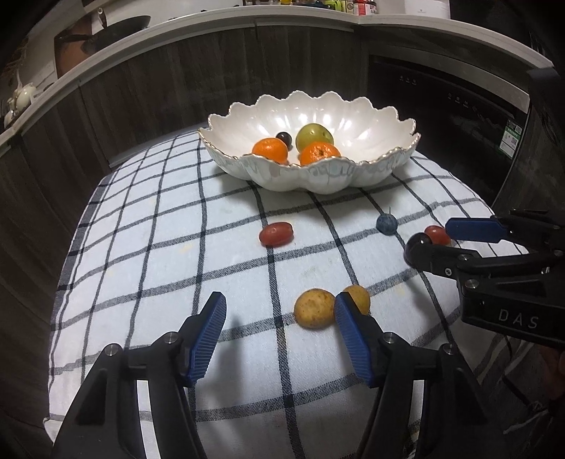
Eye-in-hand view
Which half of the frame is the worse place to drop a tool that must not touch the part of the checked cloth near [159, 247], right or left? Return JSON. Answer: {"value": "left"}
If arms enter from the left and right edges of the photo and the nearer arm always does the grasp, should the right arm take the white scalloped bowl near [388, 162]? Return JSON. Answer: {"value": "yes"}
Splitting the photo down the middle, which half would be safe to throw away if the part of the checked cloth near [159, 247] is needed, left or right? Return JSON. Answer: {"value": "right"}
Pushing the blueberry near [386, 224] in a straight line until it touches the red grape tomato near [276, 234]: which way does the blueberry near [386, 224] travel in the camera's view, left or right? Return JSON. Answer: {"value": "left"}
